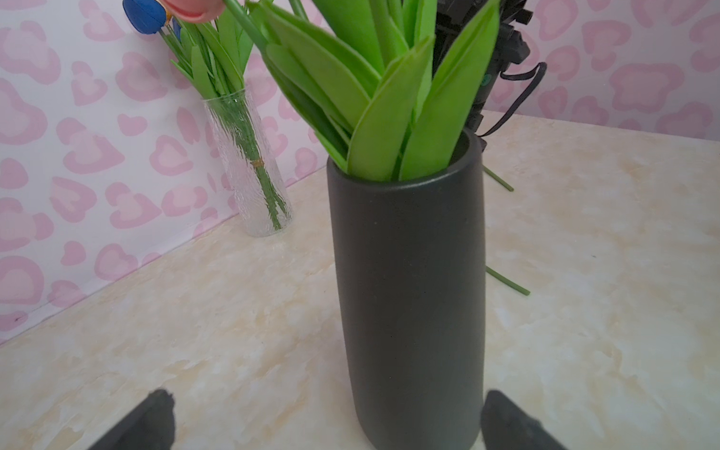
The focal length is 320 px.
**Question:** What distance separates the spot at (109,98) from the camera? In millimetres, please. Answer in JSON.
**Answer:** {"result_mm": 408}

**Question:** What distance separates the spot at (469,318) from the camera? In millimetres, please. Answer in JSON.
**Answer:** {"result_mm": 167}

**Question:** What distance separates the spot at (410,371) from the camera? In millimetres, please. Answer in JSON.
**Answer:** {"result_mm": 174}

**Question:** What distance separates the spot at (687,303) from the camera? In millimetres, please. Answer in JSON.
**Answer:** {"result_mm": 318}

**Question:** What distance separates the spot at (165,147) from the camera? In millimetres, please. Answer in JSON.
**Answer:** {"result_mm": 473}

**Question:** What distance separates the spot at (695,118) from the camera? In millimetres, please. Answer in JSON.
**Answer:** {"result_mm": 567}

